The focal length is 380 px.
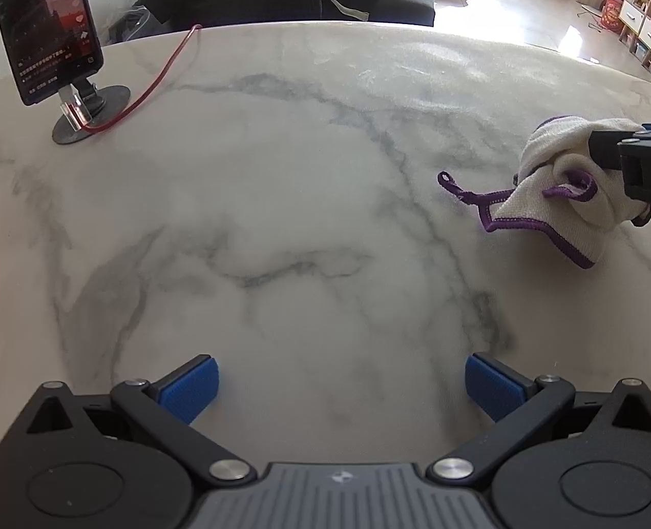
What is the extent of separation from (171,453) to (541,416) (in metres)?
0.08

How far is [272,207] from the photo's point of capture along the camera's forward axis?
0.20m

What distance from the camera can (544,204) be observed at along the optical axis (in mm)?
154

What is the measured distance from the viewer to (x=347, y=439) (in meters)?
0.14

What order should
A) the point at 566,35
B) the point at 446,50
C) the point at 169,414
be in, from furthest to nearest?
the point at 566,35
the point at 446,50
the point at 169,414

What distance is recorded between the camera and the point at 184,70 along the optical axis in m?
0.29

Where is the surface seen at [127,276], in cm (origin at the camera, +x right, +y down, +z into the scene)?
(-10.5, 0.6, 18.2)

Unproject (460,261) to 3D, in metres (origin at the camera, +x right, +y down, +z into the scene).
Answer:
(0.065, -0.002, 0.176)

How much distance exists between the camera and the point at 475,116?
237 millimetres

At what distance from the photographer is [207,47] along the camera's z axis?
317 mm

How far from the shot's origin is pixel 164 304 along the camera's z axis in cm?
17.2

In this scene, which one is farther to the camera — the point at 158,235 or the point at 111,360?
the point at 158,235

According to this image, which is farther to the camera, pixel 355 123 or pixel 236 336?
pixel 355 123

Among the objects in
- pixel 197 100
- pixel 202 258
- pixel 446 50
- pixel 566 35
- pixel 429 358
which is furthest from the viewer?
pixel 566 35

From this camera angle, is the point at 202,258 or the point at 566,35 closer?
the point at 202,258

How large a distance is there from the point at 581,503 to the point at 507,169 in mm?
207

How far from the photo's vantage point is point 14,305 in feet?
0.57

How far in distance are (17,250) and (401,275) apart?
248 millimetres

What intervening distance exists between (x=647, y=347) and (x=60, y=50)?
0.42m

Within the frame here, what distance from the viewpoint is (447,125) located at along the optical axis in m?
0.23

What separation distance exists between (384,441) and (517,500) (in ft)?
0.31

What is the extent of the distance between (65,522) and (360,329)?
136 mm

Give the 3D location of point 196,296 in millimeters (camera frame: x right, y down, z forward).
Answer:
(-61, 15, 174)
